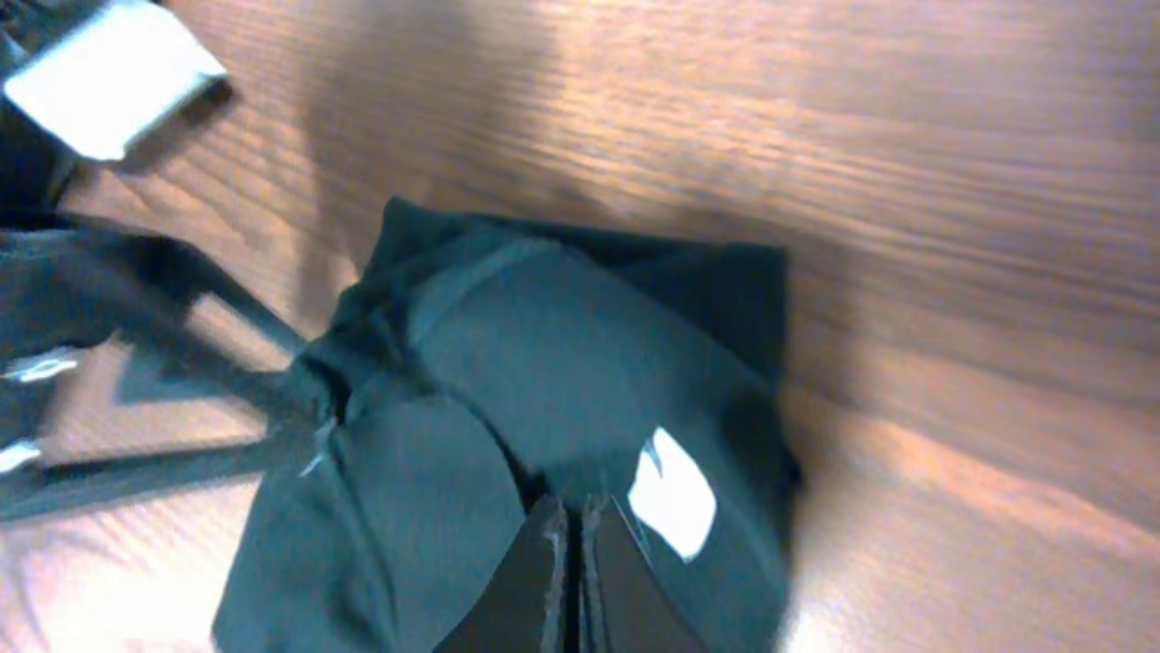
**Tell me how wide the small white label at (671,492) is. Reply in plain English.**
The small white label at (671,492) measures 3.3 cm across.

